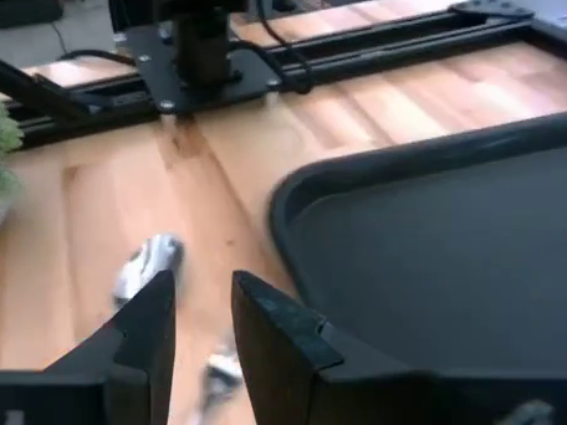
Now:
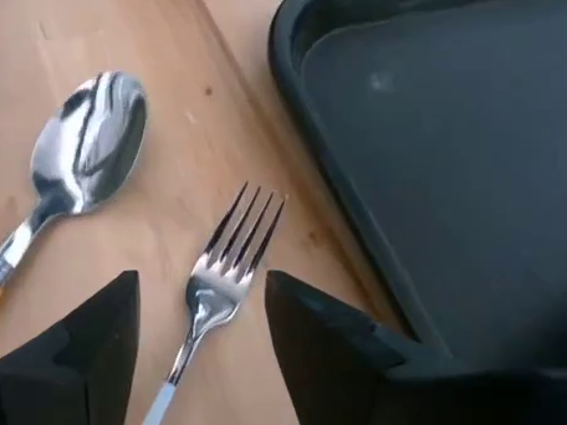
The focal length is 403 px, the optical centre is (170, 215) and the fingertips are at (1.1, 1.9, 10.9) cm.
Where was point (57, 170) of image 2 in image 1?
[125, 293]
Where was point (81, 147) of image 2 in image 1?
[142, 279]
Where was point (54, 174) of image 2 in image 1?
[123, 295]
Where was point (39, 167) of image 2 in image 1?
[116, 291]
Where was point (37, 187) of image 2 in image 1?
[115, 302]
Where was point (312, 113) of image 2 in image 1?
[291, 257]
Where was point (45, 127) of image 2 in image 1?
[121, 268]
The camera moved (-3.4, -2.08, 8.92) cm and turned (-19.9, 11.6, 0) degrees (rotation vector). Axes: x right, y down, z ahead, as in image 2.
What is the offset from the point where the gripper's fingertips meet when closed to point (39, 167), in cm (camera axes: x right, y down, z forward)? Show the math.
In image 1: (116, 291)
Lens distortion: small, but the parallax is too slight for a reliable depth
Estimated depth ≈ 15.4 cm
Right of the camera = (x - centre x) × depth / focal length = (39 - 170) × 15.4 / 403 = -5.0 cm
Down from the camera = (y - centre y) × depth / focal length = (167 - 215) × 15.4 / 403 = -1.8 cm
From the fingertips = (right, down, depth) - fingertips = (-5.0, -1.8, 15.4) - (1.1, 1.9, 10.9) = (-6.1, -3.7, 4.5) cm
Would closing now pinch that exact spot? no
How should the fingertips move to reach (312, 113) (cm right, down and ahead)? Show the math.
In image 1: (291, 257)
Lens distortion: small
Without the rotation = (291, 257) rotated by (19.9, -11.6, 0) degrees = (207, 116)
Parallax in x = 207 - 312 = -105 px
Pixels from centre = 207 - 170 = 37 px
Depth = (focal length × move right - pixels from centre × move ahead) / parallax = (403 × (-3.4) - 37 × 8.92) / (-105) = (-1370.2 - 330.04) / (-105) = -1700.24 / (-105) = 16.2 cm
Right of the camera = (x - centre x) × depth / focal length = (312 - 170) × 16.2 / 403 = 5.7 cm
Down from the camera = (y - centre y) × depth / focal length = (113 - 215) × 16.2 / 403 = -4.1 cm
From the fingertips = (right, down, depth) - fingertips = (5.7, -4.1, 16.2) - (1.1, 1.9, 10.9) = (4.6, -6.0, 5.3) cm
Would closing now pinch that exact spot? no
